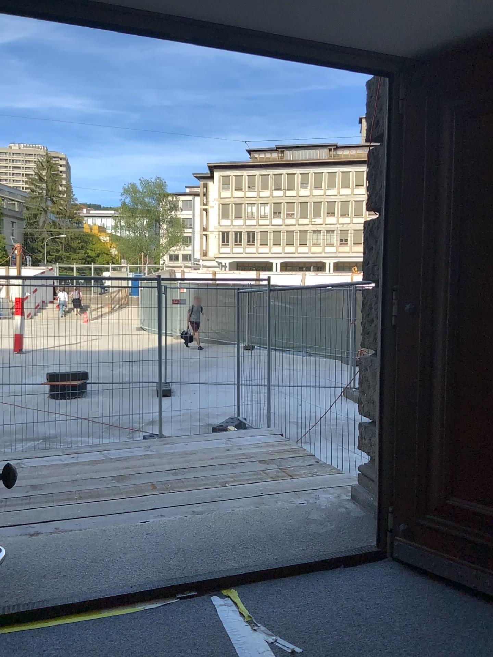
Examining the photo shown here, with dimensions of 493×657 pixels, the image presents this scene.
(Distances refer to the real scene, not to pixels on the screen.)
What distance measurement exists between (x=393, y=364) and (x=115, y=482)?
8.10ft

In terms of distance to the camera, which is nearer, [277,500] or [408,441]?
[408,441]

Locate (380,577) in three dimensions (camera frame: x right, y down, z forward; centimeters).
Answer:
(75, 142, 305)

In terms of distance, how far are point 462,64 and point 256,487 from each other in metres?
3.23

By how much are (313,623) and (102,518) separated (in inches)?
66.9

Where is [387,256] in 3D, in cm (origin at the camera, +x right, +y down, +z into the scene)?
(85, -39, 328)

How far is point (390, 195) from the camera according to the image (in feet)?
10.5

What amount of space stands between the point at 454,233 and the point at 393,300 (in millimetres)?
530

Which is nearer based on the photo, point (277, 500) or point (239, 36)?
point (239, 36)

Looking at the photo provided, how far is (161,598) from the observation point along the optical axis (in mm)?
2832

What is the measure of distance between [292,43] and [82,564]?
121 inches

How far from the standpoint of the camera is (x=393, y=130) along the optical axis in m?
3.15

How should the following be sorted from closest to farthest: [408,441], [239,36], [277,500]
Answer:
[239,36]
[408,441]
[277,500]

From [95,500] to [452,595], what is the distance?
2.50 metres

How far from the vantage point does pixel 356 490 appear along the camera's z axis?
415 centimetres

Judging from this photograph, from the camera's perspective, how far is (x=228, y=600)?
2791 millimetres

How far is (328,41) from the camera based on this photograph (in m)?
2.91

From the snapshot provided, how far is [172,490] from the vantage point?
4.28 m

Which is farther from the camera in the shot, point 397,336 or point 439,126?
point 397,336

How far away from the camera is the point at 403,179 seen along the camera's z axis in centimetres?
312

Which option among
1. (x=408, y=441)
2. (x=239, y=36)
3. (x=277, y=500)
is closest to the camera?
(x=239, y=36)

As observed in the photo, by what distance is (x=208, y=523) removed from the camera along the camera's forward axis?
365 cm

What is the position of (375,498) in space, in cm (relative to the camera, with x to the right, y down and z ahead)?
(83, 114, 352)
